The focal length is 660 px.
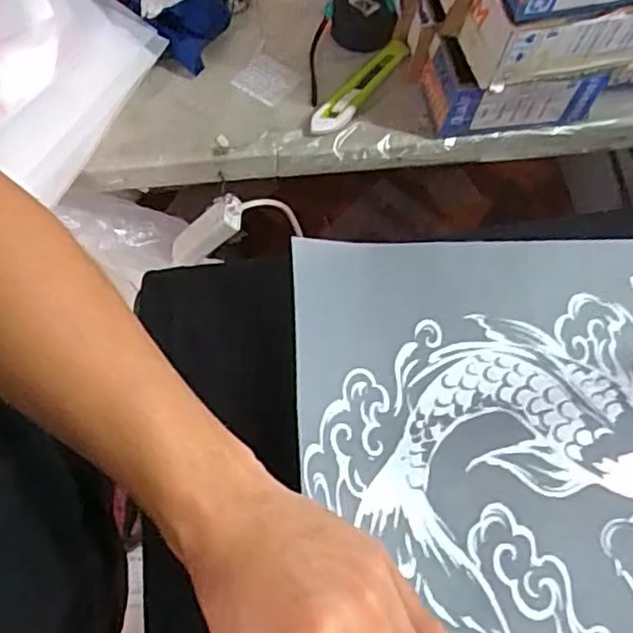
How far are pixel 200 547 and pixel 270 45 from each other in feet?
1.934

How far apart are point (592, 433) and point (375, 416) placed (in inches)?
5.25

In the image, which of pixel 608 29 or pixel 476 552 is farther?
pixel 608 29

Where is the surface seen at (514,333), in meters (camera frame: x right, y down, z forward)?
(0.129, 0.010, 0.448)

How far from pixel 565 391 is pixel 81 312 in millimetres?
299

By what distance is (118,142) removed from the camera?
653mm

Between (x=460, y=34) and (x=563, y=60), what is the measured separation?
0.093m

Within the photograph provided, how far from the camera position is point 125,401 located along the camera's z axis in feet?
1.026

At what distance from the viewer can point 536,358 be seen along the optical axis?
44.2 centimetres

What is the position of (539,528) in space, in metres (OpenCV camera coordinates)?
(0.126, 0.120, 0.402)

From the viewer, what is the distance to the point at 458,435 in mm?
420

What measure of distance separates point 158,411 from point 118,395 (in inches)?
0.81

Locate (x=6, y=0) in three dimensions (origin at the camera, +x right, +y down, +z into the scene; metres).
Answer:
(-0.289, -0.293, 0.574)

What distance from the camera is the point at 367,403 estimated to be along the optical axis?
1.370 feet

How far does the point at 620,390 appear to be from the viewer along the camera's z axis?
1.434 feet

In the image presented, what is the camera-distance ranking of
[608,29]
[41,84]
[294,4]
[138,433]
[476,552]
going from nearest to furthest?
[138,433] < [476,552] < [608,29] < [41,84] < [294,4]

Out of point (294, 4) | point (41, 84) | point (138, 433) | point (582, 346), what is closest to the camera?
point (138, 433)

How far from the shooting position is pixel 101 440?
12.29 inches

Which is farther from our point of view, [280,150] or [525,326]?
[280,150]

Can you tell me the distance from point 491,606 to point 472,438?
0.296 ft

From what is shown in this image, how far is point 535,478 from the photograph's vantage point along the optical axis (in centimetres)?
41.4

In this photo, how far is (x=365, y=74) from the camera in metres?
0.688

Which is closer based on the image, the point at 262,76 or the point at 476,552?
the point at 476,552
